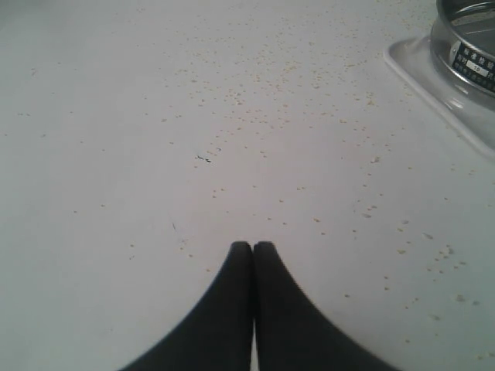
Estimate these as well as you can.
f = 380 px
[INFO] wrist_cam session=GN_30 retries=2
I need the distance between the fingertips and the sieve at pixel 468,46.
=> 0.299 m
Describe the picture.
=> A dark gripper points over a pale surface scattered with small bits, with a round metal item on a pale tray at the upper right.
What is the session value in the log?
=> GN_30
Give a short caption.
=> Scattered bits on a pale surface
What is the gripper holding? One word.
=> Nothing
